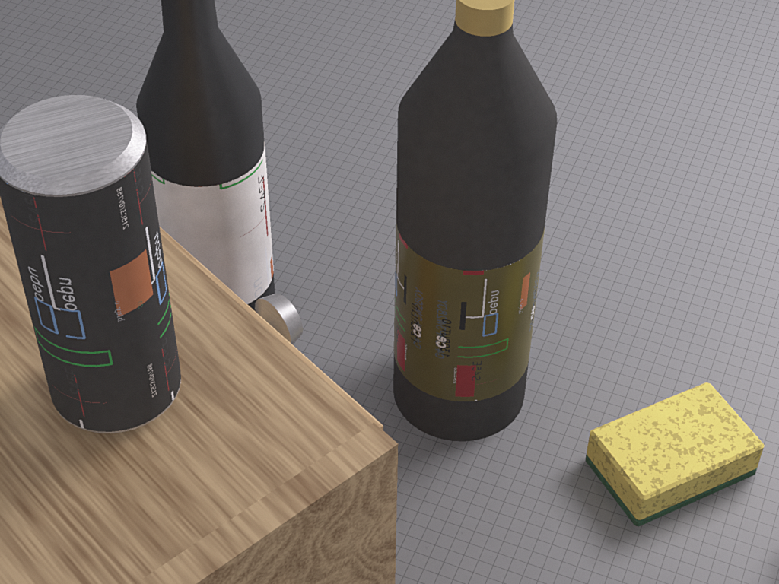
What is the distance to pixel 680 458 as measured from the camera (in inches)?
33.82

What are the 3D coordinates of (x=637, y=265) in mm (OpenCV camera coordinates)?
(181, -19, 1022)

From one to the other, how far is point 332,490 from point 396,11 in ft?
2.558

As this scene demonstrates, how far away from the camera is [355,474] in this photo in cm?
54.7

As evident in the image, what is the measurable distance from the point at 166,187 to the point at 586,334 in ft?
1.021

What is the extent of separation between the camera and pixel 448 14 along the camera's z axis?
1.246m

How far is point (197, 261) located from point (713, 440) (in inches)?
14.89

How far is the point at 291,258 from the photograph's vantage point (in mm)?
1024

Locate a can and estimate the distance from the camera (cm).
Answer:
(91, 259), 48.8 cm

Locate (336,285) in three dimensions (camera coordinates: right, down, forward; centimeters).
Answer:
(-3.8, -0.5, 100.5)

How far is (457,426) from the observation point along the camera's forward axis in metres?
0.895

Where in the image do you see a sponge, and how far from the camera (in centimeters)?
[672, 453], 86.2 centimeters

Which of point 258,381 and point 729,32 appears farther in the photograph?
point 729,32

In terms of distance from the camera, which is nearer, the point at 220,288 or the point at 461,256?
the point at 220,288

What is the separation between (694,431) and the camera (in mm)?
874

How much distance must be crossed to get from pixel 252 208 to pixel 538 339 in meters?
0.225

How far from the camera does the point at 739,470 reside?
873mm

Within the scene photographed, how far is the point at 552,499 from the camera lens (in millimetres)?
874

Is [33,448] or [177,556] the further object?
[33,448]
